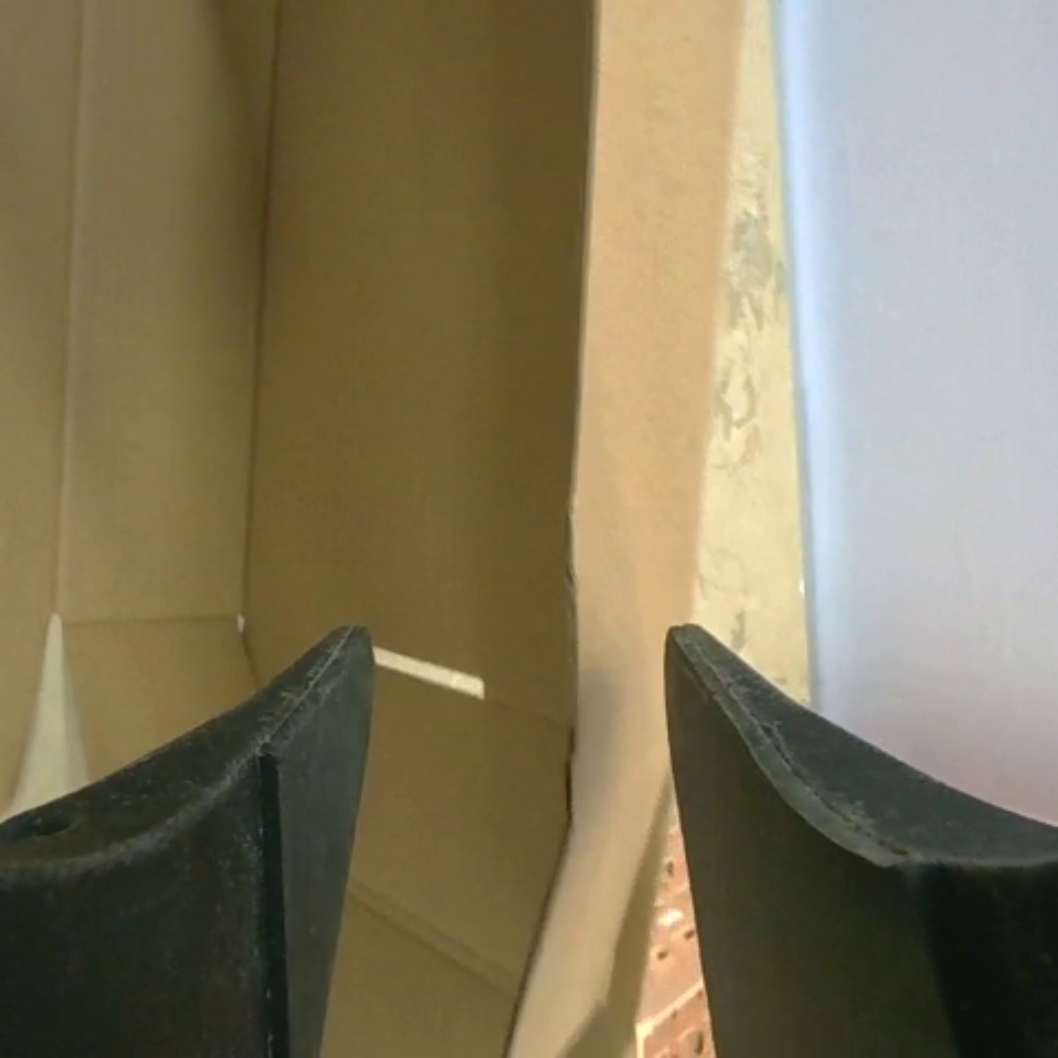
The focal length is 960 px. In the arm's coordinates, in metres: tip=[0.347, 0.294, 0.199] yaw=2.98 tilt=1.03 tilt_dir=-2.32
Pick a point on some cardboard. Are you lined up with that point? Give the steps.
Cardboard: at (122, 329)
Going straight down, the gripper lands at: (85, 548)
Error right in the image ≈ 0.013 m
Error up in the image ≈ 0.066 m
Image right, in the arm's axes = (cos(yaw), sin(yaw)) = (cos(2.98), sin(2.98)) = (-0.987, 0.161)
Image up, in the arm's axes = (-sin(yaw), cos(yaw)) = (-0.161, -0.987)
Move = error right · image right + error up · image up = 0.013 · (-0.987, 0.161) + 0.066 · (-0.161, -0.987) = (-0.023, -0.063) m
Target = tip + move = (0.347, 0.294) + (-0.023, -0.063) = (0.324, 0.231) m
Distance to move = √((-0.023)² + (-0.063)²) = 0.067 m
Lined up (within 0.02 m)? 0.067 ≥ 0.02, so no
